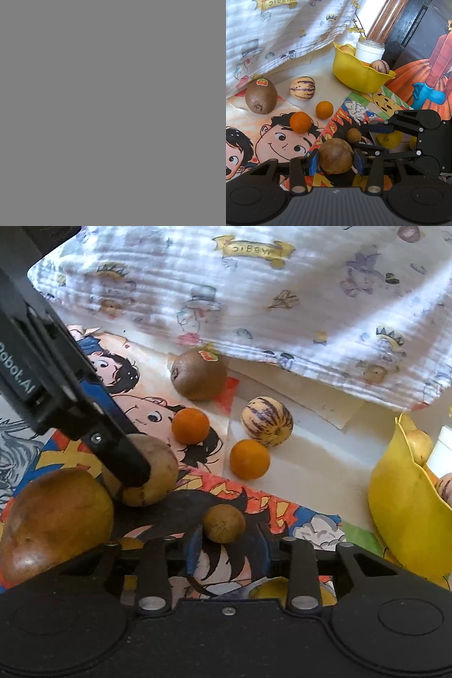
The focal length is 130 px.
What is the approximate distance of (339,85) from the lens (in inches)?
14.27

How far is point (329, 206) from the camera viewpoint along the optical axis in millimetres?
44

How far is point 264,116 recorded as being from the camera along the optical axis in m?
0.18

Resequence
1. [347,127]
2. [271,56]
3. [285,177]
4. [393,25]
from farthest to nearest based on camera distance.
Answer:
1. [393,25]
2. [347,127]
3. [271,56]
4. [285,177]

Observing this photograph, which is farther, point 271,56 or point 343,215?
point 271,56

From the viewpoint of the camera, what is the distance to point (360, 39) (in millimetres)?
316

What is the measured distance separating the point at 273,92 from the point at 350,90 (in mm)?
236

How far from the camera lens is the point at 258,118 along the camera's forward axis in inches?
6.89

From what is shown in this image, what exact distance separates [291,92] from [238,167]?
0.533ft

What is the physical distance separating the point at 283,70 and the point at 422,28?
2.386ft

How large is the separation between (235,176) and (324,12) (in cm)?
31.3

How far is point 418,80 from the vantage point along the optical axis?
0.64 meters

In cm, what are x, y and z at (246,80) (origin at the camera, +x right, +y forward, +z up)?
(-13.4, 14.8, 5.0)

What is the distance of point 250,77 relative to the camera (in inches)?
6.02

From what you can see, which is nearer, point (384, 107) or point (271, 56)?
point (271, 56)

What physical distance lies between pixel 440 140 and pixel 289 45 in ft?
0.95

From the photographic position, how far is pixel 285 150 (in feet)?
0.53

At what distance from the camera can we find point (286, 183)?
0.12 meters

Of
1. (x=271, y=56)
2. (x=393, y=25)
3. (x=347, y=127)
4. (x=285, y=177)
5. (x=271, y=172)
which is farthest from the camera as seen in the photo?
(x=393, y=25)

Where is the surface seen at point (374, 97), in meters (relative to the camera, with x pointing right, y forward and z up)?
(0.116, 0.416, 0.051)

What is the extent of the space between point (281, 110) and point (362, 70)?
0.21m

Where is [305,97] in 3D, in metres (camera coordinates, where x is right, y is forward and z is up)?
(-0.062, 0.234, 0.028)

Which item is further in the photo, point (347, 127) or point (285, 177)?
point (347, 127)
